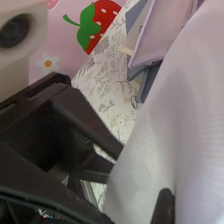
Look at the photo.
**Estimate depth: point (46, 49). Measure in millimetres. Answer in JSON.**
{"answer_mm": 734}

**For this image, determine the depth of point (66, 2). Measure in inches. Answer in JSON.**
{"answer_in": 27.0}

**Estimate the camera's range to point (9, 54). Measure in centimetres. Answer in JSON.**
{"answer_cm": 13.4}

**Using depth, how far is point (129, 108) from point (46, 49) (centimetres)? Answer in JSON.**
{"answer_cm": 37.9}

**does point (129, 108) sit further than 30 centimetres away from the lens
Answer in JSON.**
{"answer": true}

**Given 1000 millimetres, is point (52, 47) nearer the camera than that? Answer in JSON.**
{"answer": true}

